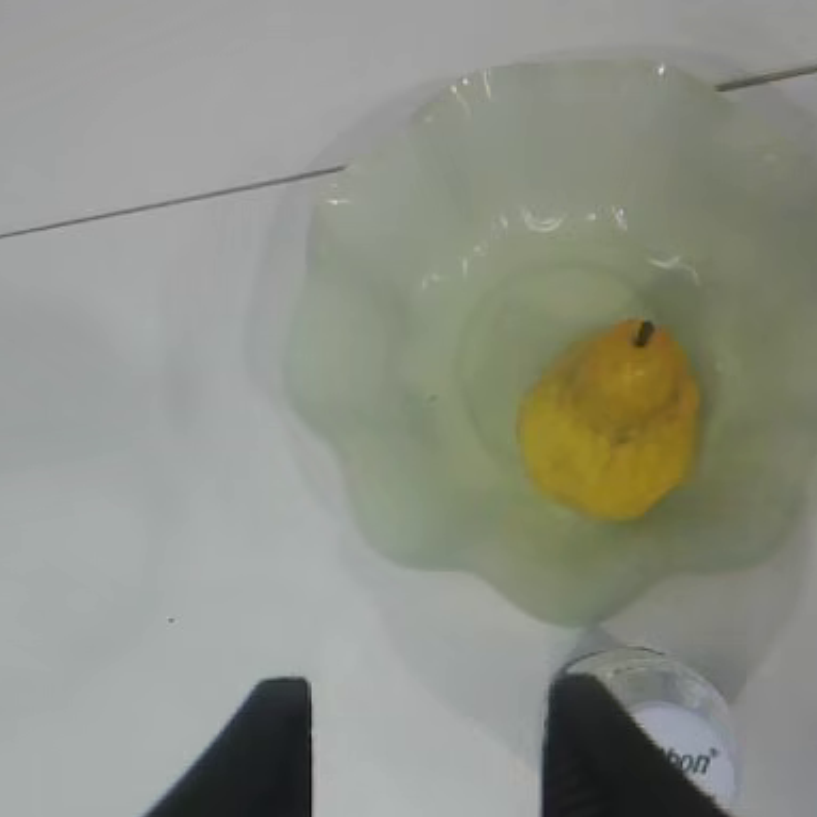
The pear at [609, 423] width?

Best guess: 7.5 centimetres.

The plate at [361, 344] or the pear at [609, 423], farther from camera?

It's the plate.

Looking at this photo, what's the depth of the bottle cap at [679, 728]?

Close to 24.2 centimetres.

